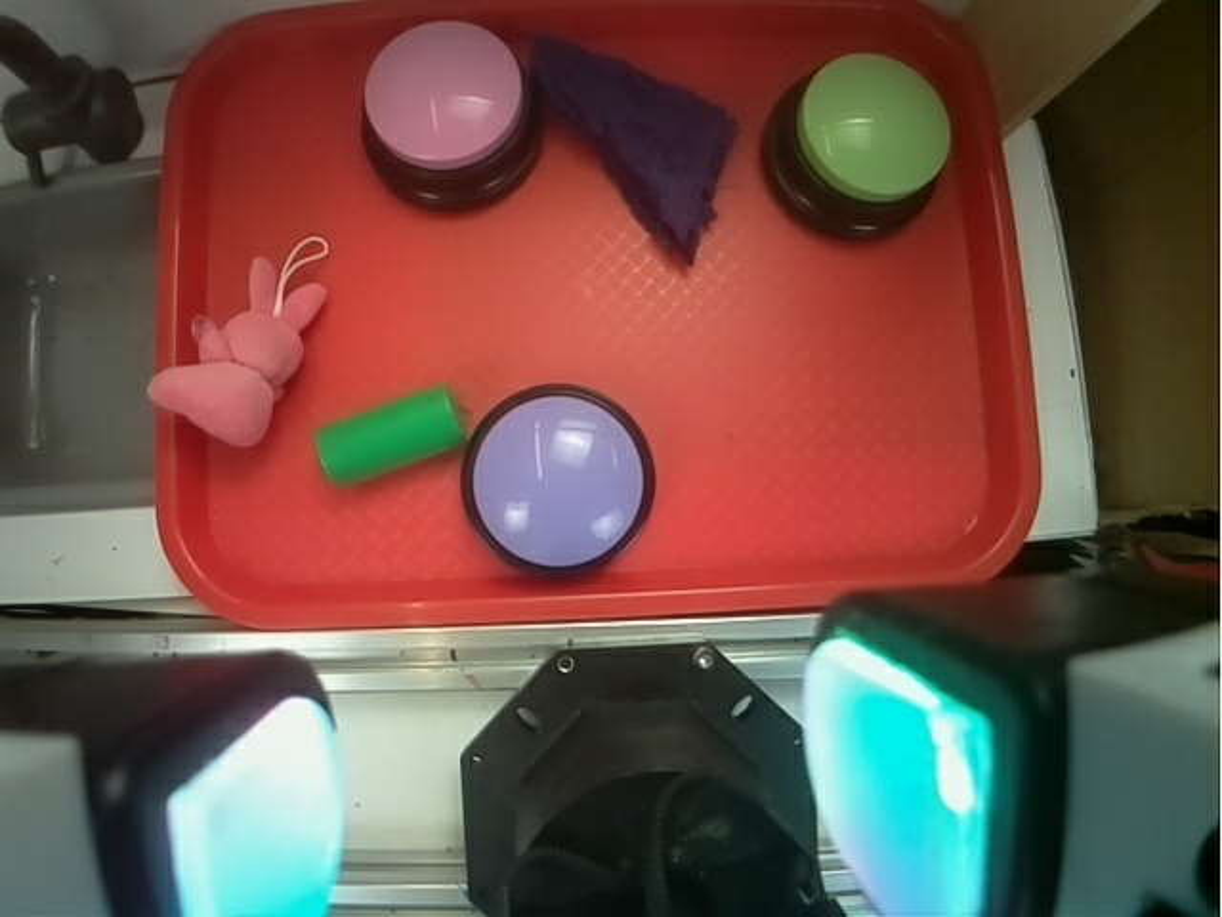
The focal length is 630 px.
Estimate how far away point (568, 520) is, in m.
0.267
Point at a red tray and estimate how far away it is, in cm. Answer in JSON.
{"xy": [841, 381], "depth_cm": 32.2}
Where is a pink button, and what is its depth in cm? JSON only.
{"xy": [449, 106], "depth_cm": 30.2}
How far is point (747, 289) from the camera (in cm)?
32.5
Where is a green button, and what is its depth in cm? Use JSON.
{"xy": [863, 132], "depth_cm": 29.3}
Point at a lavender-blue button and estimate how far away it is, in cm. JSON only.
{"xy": [558, 478], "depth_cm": 26.9}
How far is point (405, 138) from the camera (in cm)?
29.9
